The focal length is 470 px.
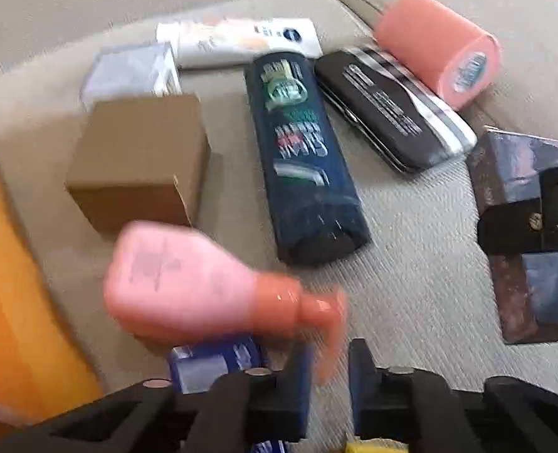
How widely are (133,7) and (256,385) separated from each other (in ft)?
1.23

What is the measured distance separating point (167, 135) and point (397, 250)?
0.12 m

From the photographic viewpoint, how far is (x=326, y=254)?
207 millimetres

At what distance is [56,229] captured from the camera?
239 mm

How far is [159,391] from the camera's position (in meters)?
0.09

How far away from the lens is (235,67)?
29.2cm

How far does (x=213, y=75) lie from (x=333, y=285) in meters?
0.16

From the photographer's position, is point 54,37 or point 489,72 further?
point 54,37

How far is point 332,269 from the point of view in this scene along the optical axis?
0.22m

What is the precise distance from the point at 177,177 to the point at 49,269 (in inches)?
3.71

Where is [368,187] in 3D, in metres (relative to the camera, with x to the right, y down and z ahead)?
(0.047, -0.021, 0.241)

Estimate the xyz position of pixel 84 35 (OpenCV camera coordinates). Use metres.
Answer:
(-0.181, -0.175, 0.373)

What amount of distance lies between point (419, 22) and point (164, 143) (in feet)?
0.56

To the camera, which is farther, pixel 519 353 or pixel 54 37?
pixel 54 37

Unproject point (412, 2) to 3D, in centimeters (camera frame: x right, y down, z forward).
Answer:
(8.2, -14.8, 26.7)

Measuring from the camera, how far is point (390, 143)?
236mm

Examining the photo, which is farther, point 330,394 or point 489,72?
point 489,72

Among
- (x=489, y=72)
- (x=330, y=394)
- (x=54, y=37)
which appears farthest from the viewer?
(x=54, y=37)

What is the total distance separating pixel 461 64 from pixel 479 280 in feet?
0.41

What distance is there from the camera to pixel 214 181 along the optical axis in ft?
0.81

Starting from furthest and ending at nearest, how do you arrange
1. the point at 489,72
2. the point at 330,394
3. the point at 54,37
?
1. the point at 54,37
2. the point at 489,72
3. the point at 330,394

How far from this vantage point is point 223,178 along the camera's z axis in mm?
247

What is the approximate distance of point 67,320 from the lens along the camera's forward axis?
0.21 m
